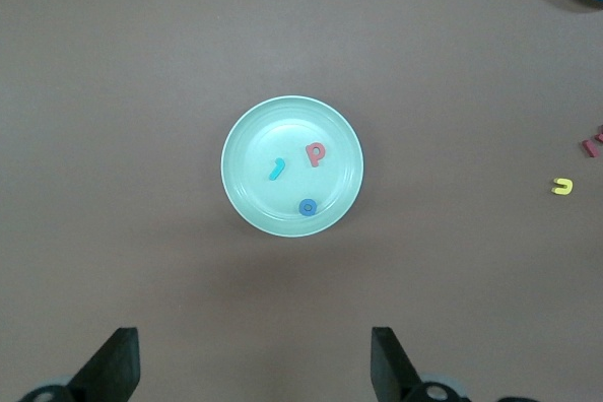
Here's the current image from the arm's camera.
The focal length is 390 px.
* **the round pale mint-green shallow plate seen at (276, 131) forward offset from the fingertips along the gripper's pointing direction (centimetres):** 40.5
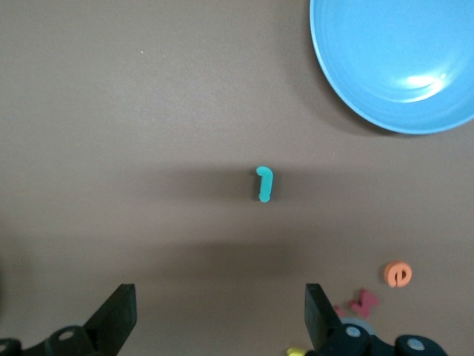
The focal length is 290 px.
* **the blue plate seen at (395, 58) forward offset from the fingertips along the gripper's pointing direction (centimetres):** 11.3
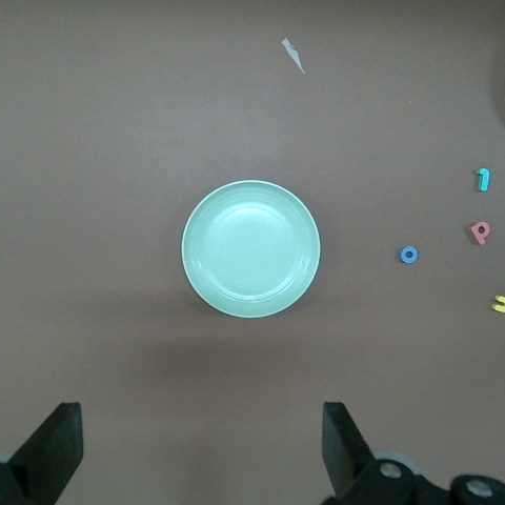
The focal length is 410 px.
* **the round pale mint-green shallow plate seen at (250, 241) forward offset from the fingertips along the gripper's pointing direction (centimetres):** 44.3
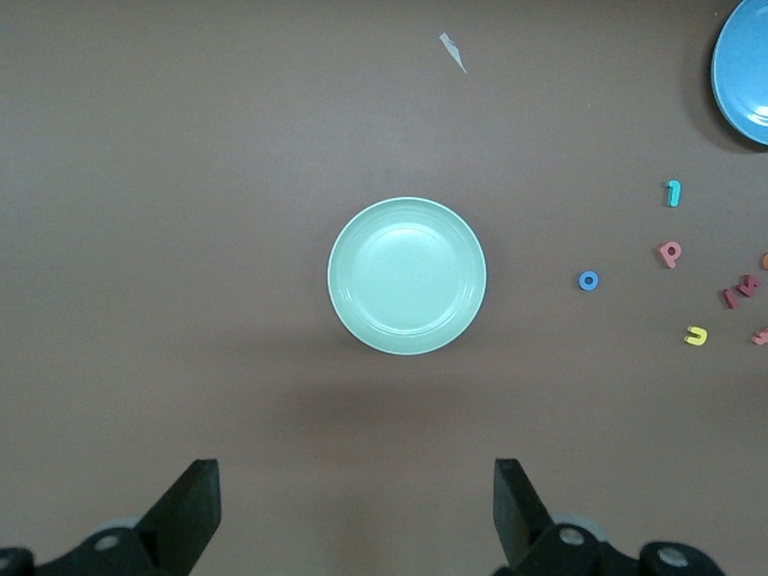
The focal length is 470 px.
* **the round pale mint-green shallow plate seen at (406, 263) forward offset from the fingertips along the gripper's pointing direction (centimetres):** 44.0
